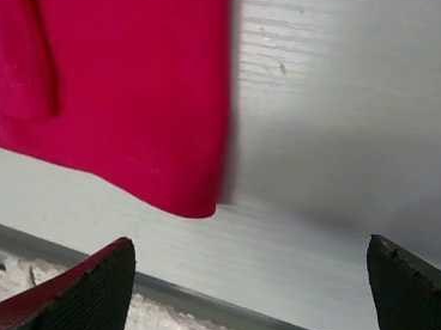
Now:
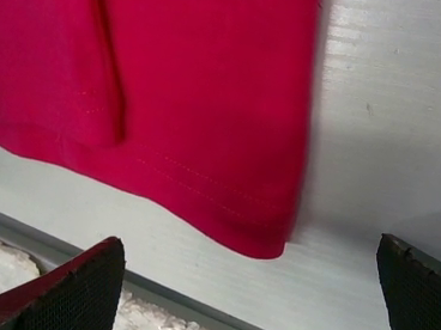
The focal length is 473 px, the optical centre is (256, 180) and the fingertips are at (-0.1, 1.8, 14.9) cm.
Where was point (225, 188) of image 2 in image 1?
[159, 155]
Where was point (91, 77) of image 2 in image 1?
[21, 49]
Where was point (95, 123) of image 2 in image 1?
[28, 97]
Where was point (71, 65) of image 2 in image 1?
[0, 39]
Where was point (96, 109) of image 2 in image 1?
[28, 82]
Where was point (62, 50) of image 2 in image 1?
out of view
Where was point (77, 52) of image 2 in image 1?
[5, 26]
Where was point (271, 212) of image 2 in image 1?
[200, 173]
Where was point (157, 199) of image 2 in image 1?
[93, 170]
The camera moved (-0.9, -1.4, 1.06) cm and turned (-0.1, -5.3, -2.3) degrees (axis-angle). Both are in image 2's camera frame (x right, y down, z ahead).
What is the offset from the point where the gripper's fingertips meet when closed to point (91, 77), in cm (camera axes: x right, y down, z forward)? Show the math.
In image 1: (21, 49)
Lens distortion: small
Corrected for the turn = (21, 49) rotated by (0.1, 5.3, 2.3) degrees = (78, 45)
Shift in y = 45 - 77 = -32 px
Pixels from centre = 45 - 180 = -135 px
Depth = (focal length × move down - pixels from centre × move ahead) / shift = (473 × (-1.4) - (-135) × 1.06) / (-32) = (-662.2 - (-143.1)) / (-32) = -519.1 / (-32) = 16.2 cm
Right of the camera = (x - centre x) × depth / focal length = (91 - 256) × 16.2 / 473 = -5.7 cm
Down from the camera = (y - centre y) × depth / focal length = (77 - 180) × 16.2 / 473 = -3.5 cm
Offset = (right, down, depth) - fingertips = (-5.7, -3.5, 16.2) - (-0.1, 1.8, 14.9) = (-5.6, -5.3, 1.3) cm
Between the fingers? no
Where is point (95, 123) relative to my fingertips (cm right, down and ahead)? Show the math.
In image 1: (28, 97)
Lens distortion: small
Corrected for the turn = (28, 97) rotated by (0.1, 5.3, 2.3) degrees = (83, 91)
Shift in y = 91 - 123 = -32 px
Pixels from centre = 91 - 180 = -89 px
Depth = (focal length × move down - pixels from centre × move ahead) / shift = (473 × (-1.4) - (-89) × 1.06) / (-32) = (-662.2 - (-94.34)) / (-32) = -567.86 / (-32) = 17.7 cm
Right of the camera = (x - centre x) × depth / focal length = (95 - 256) × 17.7 / 473 = -6.0 cm
Down from the camera = (y - centre y) × depth / focal length = (123 - 180) × 17.7 / 473 = -2.1 cm
Offset = (right, down, depth) - fingertips = (-6.0, -2.1, 17.7) - (-0.1, 1.8, 14.9) = (-5.9, -3.9, 2.8) cm
Between the fingers? no
